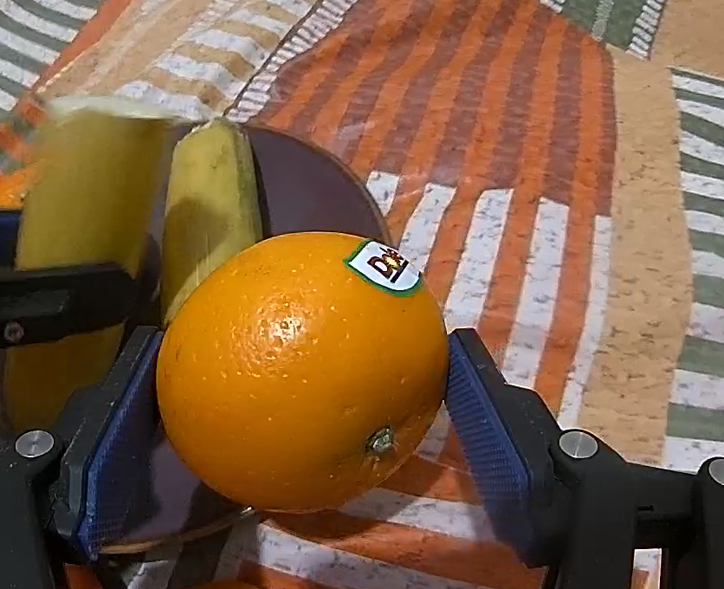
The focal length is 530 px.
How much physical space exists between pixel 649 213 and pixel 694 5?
22.4 cm

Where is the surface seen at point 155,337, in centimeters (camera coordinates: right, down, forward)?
(-4.4, 1.0, 11.1)

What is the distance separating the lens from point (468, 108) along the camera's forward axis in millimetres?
232

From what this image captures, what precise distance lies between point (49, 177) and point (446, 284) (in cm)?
13.1

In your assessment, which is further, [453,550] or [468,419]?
[453,550]

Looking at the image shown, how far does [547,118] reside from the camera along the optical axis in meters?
0.225

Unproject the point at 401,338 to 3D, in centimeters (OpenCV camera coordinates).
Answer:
(0.7, 0.8, 10.2)

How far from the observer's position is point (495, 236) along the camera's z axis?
194 mm

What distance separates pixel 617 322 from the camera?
170 millimetres

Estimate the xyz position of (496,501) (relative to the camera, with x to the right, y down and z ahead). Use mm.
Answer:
(23, 36, 84)

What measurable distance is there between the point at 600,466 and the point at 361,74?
22.9 cm

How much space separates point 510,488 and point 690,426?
123 millimetres

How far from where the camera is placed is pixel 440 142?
8.76 inches

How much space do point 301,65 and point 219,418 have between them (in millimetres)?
220

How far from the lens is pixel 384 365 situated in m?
0.098

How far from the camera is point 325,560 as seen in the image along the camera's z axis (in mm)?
140

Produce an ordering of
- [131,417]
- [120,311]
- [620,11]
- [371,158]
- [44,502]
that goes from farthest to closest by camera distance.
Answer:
[620,11]
[371,158]
[120,311]
[131,417]
[44,502]

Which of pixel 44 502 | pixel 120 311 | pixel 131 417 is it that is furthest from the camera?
pixel 120 311

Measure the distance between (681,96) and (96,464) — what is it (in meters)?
0.282

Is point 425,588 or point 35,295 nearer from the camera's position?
point 35,295

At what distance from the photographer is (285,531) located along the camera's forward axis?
0.477 feet

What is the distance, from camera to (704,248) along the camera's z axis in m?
0.180

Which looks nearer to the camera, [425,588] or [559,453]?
[559,453]
